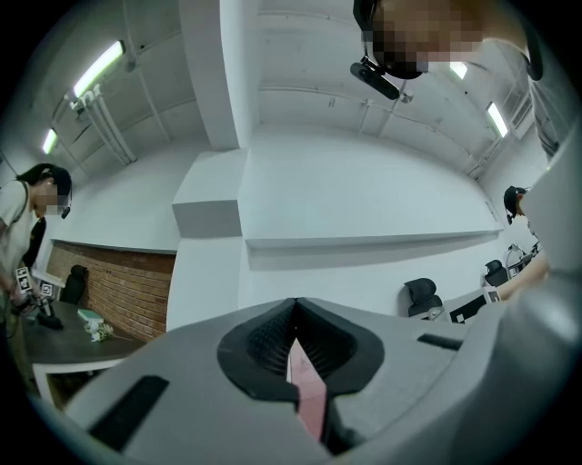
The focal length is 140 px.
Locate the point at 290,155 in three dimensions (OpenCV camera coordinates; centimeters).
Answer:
(-1.4, -68.8, 117.9)

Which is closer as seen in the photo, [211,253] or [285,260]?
[211,253]

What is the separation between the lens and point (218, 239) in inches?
28.63

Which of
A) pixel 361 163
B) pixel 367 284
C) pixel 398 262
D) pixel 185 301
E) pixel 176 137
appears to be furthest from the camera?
pixel 176 137

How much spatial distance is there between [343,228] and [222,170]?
2.785ft

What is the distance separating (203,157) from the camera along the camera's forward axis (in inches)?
33.61

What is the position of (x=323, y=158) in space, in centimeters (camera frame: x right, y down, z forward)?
(29.3, -67.3, 118.8)

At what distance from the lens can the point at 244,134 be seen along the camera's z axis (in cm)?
97.8

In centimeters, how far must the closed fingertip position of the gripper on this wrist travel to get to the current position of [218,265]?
68.5

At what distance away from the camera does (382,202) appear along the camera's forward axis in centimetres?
97.2

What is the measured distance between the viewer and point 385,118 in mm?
1358

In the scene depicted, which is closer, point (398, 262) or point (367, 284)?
point (367, 284)

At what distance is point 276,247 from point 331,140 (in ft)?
4.502

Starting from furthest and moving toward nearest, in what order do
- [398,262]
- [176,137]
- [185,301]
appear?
1. [176,137]
2. [398,262]
3. [185,301]

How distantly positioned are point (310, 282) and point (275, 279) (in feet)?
0.714

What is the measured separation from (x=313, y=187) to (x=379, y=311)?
38.88 inches

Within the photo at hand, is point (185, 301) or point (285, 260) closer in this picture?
point (185, 301)

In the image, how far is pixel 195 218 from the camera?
0.682 metres

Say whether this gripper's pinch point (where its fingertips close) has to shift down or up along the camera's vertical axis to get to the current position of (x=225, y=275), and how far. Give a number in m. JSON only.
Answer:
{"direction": "down", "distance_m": 0.178}

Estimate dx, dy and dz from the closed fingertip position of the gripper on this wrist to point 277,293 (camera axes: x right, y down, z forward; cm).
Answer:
(-9.4, 33.5, 67.4)

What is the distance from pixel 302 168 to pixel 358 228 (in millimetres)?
665

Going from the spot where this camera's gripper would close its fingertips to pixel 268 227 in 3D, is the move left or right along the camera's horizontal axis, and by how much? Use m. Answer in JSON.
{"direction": "left", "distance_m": 0.148}

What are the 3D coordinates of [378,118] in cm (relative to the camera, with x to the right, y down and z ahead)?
(118.5, -153.0, 138.0)

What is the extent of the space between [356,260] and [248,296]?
751 mm

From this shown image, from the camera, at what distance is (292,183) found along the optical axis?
3.289ft

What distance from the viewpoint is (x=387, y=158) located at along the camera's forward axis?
1335 mm

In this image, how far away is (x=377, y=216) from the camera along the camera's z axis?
897mm
